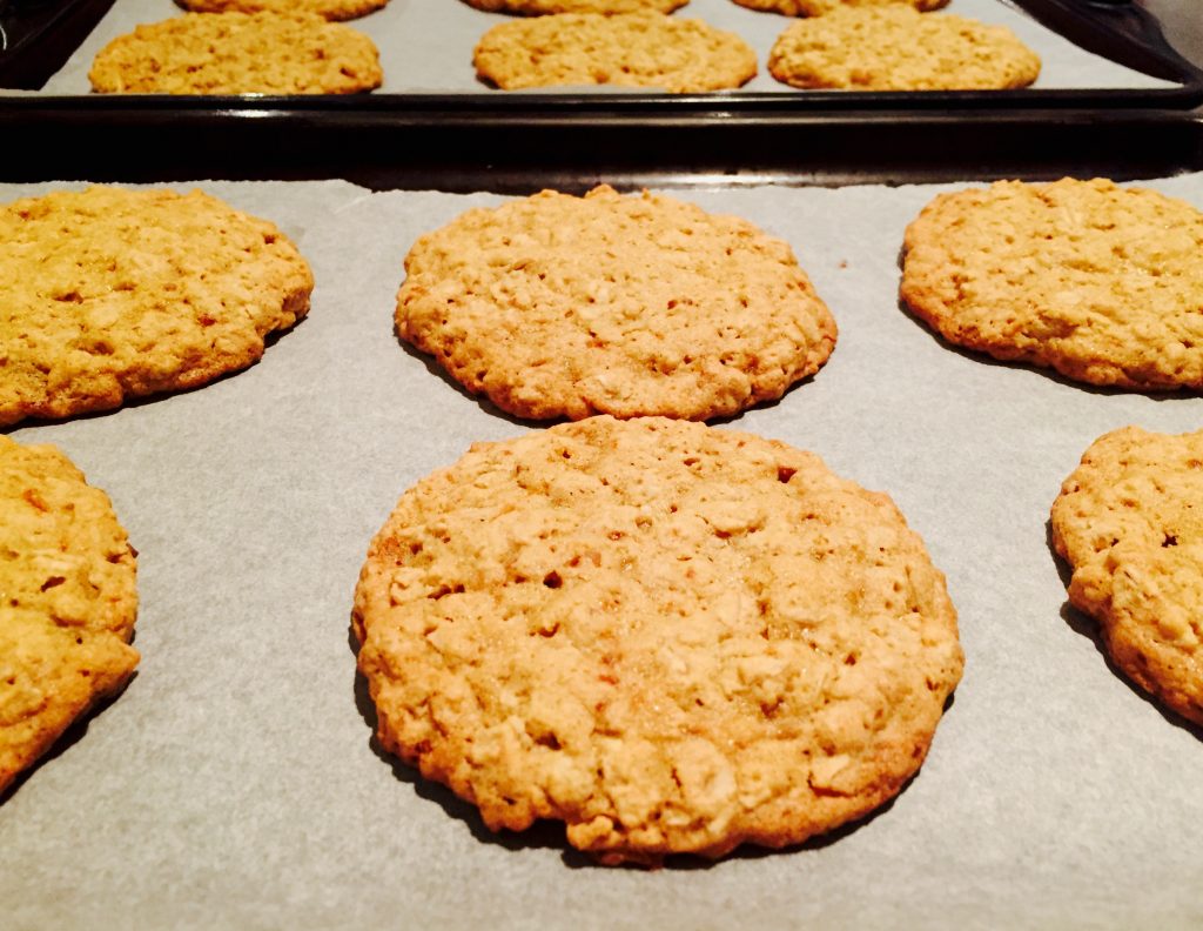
The large round cookie at column 657, row 638: how wide? 92 mm
how far away is the large round cookie at column 657, row 638 from the camera in this shot 206 mm
